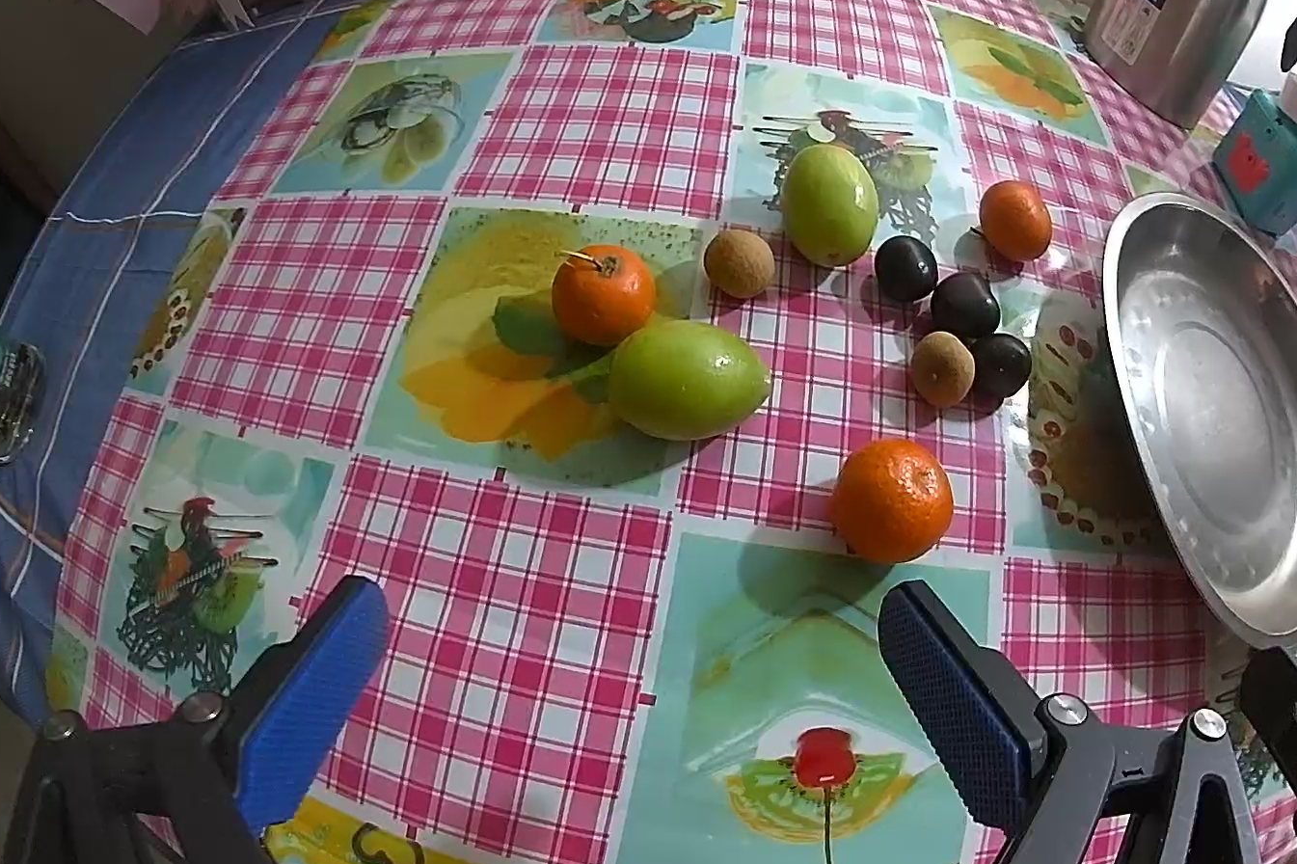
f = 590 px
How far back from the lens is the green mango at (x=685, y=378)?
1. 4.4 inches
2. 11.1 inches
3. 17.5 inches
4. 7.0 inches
4
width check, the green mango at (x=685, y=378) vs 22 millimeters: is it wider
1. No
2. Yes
2
